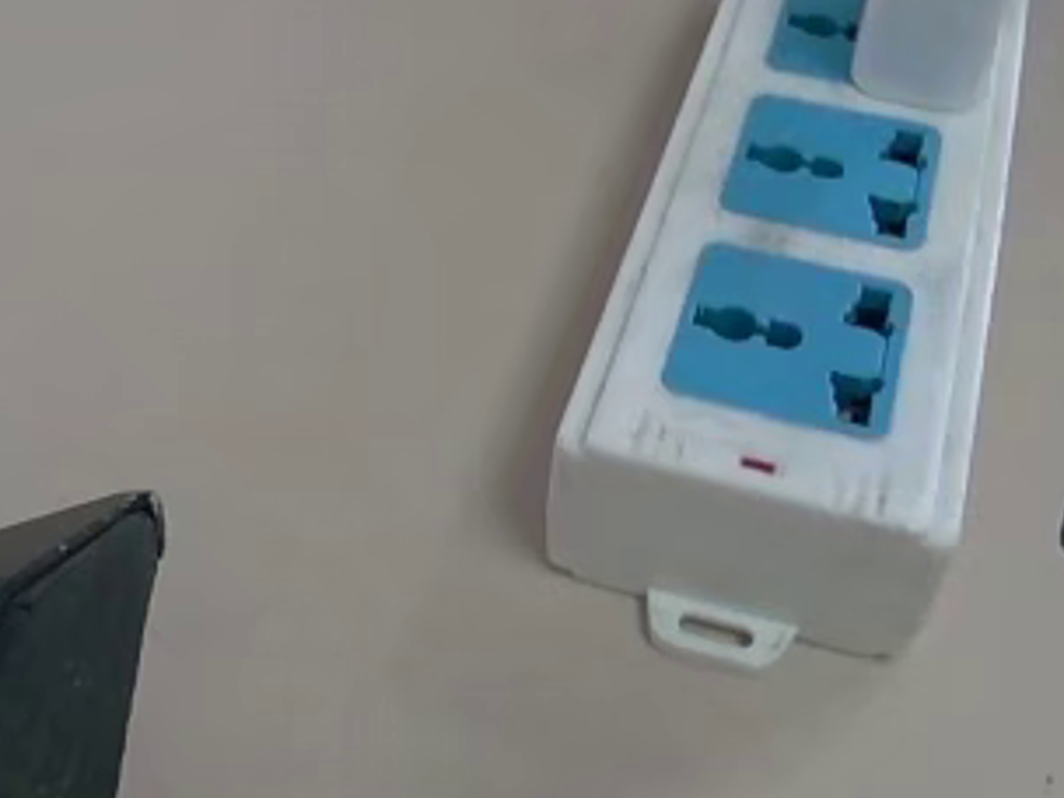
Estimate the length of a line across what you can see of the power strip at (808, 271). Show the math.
Real size ≈ 5.7 cm
Endpoints: (637, 229), (987, 316)
Size in the image = √((987 - 637)² + (316 - 229)²) = 361 px
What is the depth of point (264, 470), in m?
0.237
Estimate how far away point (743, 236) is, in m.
0.223
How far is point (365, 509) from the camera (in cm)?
23.2
